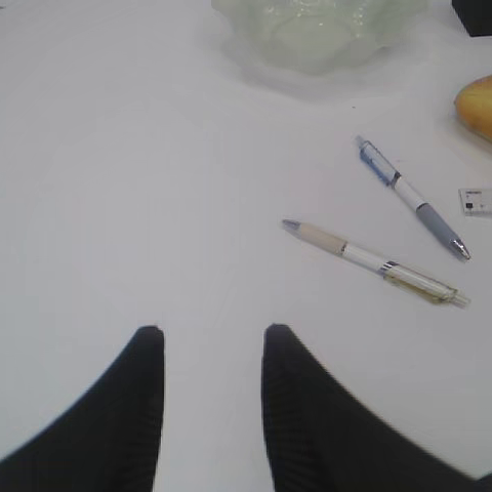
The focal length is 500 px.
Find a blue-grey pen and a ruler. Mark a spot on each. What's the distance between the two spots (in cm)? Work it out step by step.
Blue-grey pen: pixel (372, 158), depth ≈ 45.5 cm
Ruler: pixel (480, 202), depth ≈ 42.8 cm
Difference in the image plane ≈ 9.0 cm
Depth difference = 45.5 − 42.8 = 2.7 cm
Total distance = √(difference in the image plane² + depth difference²) = √(9.0² + 2.7²) = 9.4 cm
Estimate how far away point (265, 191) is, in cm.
45.1
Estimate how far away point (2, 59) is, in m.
0.590
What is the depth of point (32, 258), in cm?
42.9
